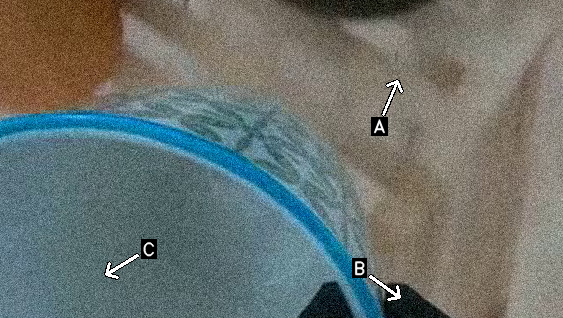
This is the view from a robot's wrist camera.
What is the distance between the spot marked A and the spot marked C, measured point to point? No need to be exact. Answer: 0.15 metres
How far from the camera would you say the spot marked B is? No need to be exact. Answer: 0.09 metres
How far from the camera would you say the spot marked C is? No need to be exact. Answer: 0.15 metres
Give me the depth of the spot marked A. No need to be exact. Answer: 0.24 metres
